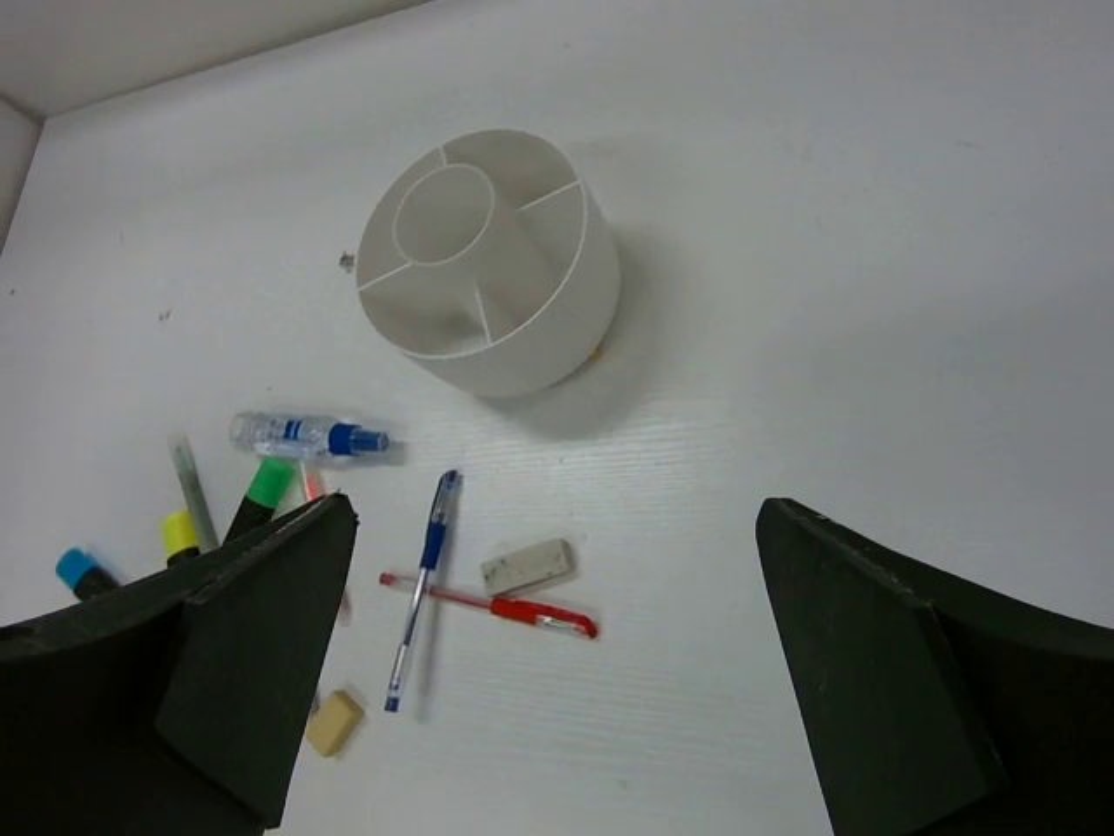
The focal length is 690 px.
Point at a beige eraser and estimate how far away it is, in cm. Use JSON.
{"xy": [338, 714], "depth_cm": 41.9}
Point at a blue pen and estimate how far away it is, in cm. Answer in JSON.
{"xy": [439, 514], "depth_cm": 43.7}
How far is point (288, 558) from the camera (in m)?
0.117
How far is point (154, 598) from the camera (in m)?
0.089
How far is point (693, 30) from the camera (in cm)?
49.4
